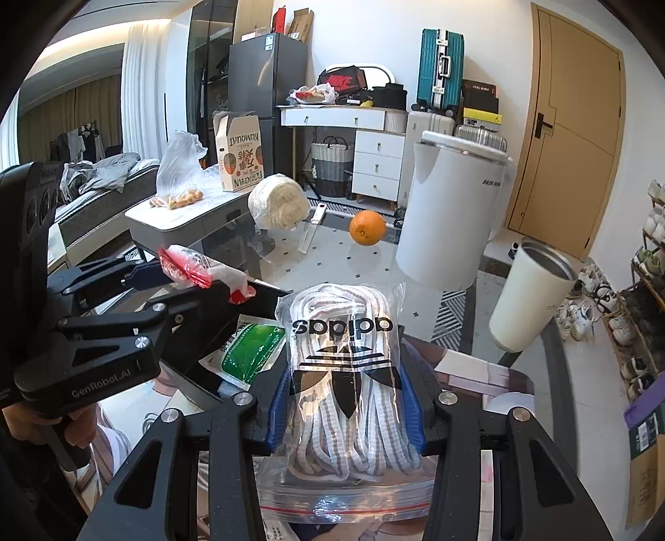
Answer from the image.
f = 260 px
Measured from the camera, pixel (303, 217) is 0.516 metres away.
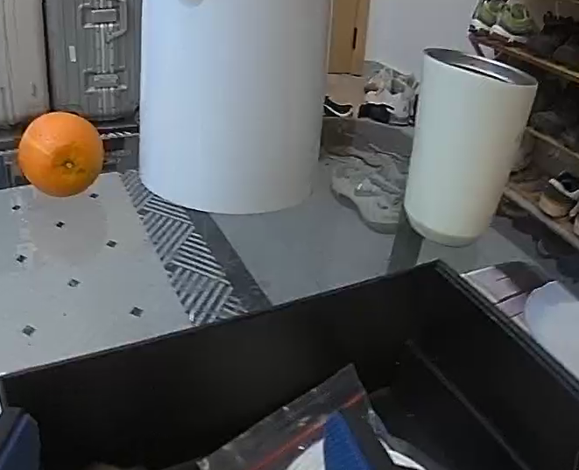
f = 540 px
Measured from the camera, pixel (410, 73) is 2.313 metres away.
